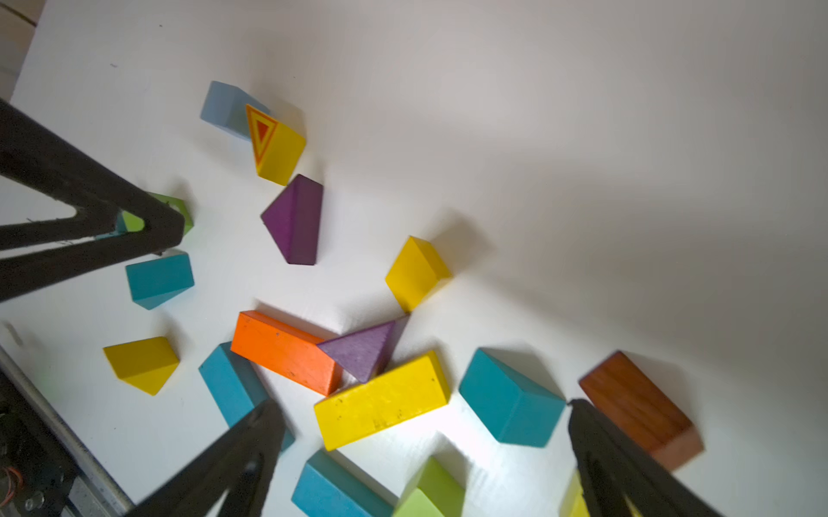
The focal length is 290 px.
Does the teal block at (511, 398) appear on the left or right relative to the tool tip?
Right.
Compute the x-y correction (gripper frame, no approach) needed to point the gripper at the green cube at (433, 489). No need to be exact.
1 centimetre right, 10 centimetres down.
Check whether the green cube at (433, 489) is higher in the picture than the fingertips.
No.
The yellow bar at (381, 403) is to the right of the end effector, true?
No.
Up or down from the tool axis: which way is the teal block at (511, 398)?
Shift down.
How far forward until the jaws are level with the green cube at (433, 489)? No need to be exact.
3 centimetres.
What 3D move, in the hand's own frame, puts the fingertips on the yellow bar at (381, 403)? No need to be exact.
3 centimetres left, 7 centimetres down, 6 centimetres forward.
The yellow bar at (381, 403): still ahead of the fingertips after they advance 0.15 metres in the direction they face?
No.
